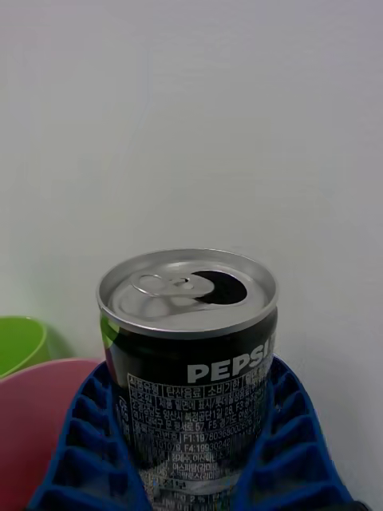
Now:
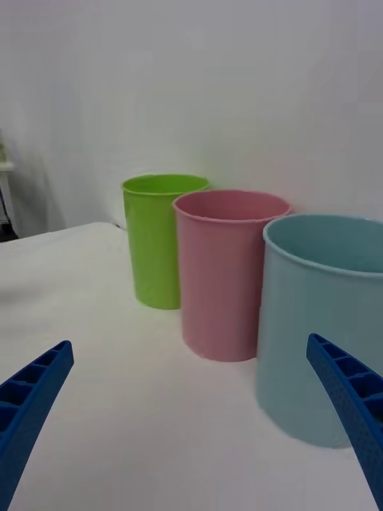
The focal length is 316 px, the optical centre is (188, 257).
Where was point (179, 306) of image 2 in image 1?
out of view
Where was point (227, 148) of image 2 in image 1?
[60, 286]
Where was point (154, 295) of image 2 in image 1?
out of view
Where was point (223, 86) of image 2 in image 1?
[37, 204]
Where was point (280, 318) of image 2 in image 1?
out of view
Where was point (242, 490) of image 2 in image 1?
out of view
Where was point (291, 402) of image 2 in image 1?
out of view
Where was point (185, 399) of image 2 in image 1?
out of view
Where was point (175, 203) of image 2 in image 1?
out of view
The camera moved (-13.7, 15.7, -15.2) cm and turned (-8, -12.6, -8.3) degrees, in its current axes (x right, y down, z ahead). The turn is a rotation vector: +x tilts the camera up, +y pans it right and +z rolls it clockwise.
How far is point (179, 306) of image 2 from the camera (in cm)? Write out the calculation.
Same point in image 1: out of view, so can't triangulate
Depth by eye ≈ 59.3 cm
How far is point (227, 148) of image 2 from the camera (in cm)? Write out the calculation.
Same point in image 1: (60, 286)
Lens distortion: small
Corrected for the turn = (60, 286) rotated by (8, 12.6, 8.3) degrees = (136, 229)
Disparity in x = 136 - 227 = -91 px
Pixels from centre = 136 - 188 = -52 px
Depth = (focal length × move right - pixels from centre × move ahead) / disparity = (316 × (-13.7) - (-52) × (-15.2)) / (-91) = (-4329.2 - 790.4) / (-91) = -5119.6 / (-91) = 56.3 cm
